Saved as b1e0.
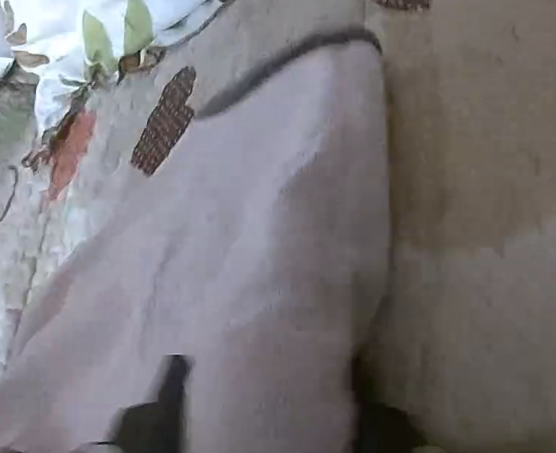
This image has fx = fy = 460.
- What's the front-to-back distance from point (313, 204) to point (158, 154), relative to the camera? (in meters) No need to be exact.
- 0.15 m behind.
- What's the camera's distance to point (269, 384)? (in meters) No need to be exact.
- Point (269, 384) sits about 0.10 m away.
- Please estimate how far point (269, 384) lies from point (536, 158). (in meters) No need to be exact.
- ~0.09 m
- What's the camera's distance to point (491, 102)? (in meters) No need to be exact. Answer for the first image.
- About 0.12 m from the camera.
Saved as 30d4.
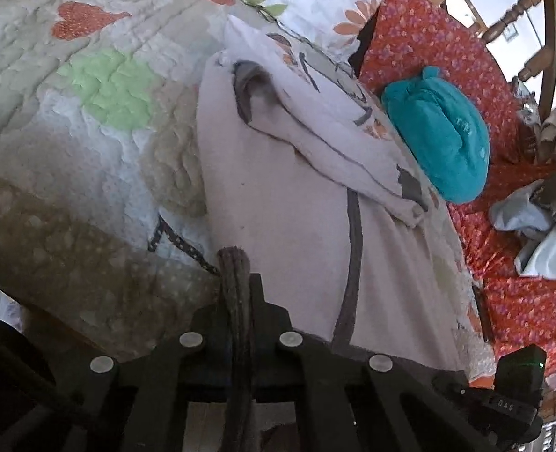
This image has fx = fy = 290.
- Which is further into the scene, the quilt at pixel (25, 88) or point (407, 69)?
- Looks like point (407, 69).
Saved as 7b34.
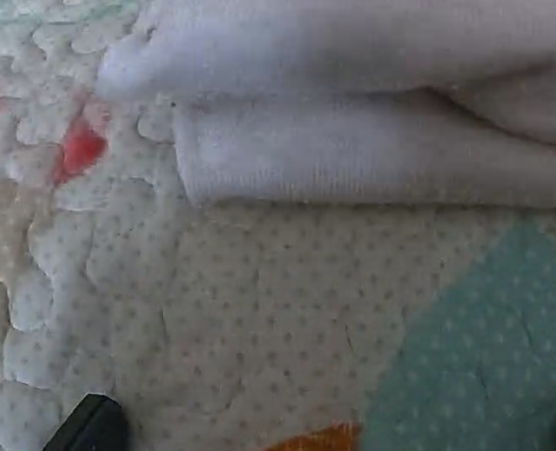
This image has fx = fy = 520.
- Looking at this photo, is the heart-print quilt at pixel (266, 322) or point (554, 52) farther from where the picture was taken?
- The more distant is the heart-print quilt at pixel (266, 322).
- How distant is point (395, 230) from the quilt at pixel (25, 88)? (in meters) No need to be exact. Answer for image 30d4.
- Approximately 0.41 m.
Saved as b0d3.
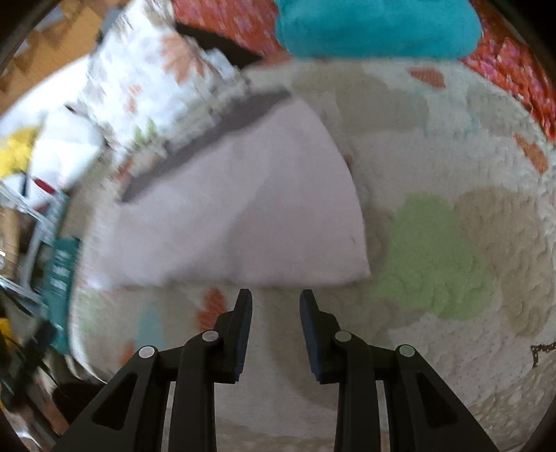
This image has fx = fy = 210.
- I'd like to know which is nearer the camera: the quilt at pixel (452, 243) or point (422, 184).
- The quilt at pixel (452, 243).
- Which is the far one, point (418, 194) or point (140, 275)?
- point (140, 275)
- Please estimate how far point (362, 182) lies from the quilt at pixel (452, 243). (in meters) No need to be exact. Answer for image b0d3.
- It comes to 0.09 m.
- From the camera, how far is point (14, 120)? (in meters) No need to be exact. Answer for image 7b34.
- It's about 0.16 m away.
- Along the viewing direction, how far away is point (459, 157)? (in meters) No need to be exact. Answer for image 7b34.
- 0.11 m.
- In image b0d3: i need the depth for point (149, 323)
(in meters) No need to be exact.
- That's 0.21 m.
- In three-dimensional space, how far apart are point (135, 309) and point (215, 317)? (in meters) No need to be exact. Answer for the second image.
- That's roughly 0.08 m.
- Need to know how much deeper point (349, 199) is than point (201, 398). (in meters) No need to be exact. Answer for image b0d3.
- The gap is 0.11 m.
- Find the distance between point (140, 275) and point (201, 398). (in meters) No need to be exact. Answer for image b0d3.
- Estimated: 0.25 m.
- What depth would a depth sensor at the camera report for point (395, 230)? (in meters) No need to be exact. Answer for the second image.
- That's 0.35 m.
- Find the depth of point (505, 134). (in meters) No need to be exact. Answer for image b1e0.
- It's 0.11 m away.
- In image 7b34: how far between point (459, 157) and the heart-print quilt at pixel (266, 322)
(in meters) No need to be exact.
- Roughly 0.06 m in a straight line.
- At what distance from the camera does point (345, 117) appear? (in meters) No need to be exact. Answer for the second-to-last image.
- It's about 0.11 m away.
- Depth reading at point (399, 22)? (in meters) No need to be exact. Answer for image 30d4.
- Point (399, 22) sits about 0.56 m away.
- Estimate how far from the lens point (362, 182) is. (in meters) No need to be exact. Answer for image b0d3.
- It's about 0.16 m away.
